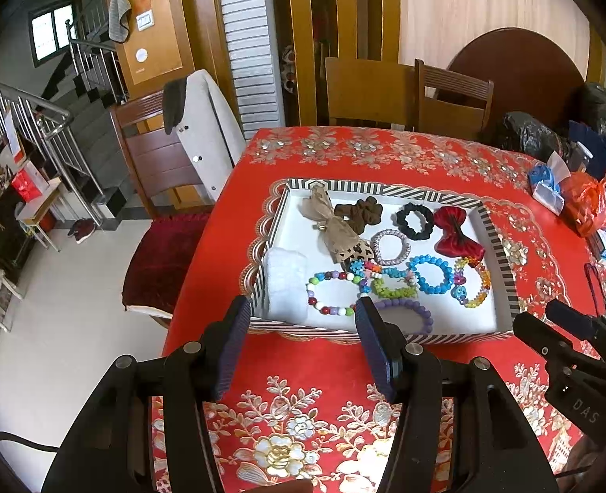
Depth-wise, which is further back, the point at [356, 262] or the point at [173, 113]?
Options: the point at [356, 262] | the point at [173, 113]
the point at [173, 113]
Depth-wise, which is further back, the point at [337, 87] or the point at [430, 276]?
Options: the point at [430, 276] | the point at [337, 87]
the point at [337, 87]
Depth-wise, which is further back, the point at [337, 157] or the point at [100, 170]?
Options: the point at [100, 170] | the point at [337, 157]
the point at [100, 170]
From this vantage point, how far off is the point at [257, 237]?
Options: 96.6cm | 57.9cm | 34.7cm
34.7cm
Distance between the point at [100, 170] and the point at [257, 237] please
Options: 820.8cm | 219.7cm | 424.7cm | 1586.4cm
219.7cm
I want to know how far the point at [430, 276] is from the point at [337, 87].
Options: 86.1cm | 178.3cm
86.1cm
